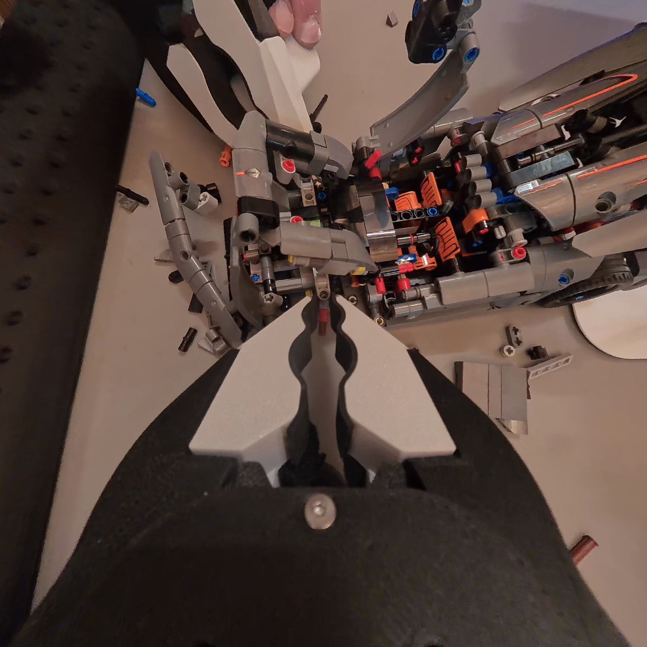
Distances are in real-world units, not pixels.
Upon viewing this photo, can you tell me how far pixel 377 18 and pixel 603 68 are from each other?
22.0cm

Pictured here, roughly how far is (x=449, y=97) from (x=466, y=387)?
6.10 inches

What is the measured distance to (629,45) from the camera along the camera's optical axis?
0.133m

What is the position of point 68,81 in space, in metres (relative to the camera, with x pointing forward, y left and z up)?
(0.198, 0.186, 0.177)

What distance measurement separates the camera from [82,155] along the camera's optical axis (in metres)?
0.187

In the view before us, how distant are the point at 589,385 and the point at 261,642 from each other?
0.761 feet

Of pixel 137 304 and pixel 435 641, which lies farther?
pixel 137 304

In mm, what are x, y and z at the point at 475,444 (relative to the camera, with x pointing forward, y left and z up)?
(65, -36, -29)

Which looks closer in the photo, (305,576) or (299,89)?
(305,576)

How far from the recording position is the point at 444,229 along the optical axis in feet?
0.520

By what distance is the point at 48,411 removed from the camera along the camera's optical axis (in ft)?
0.500

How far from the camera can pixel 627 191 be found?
122 mm

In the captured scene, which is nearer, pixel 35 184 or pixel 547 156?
pixel 547 156

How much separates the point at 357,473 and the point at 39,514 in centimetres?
17.3

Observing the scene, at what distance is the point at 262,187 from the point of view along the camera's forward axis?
11.4 centimetres

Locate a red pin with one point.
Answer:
[322,315]

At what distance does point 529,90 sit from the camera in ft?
0.483

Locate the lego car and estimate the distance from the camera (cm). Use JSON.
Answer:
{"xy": [437, 224], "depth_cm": 16.2}

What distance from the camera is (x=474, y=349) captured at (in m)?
0.182
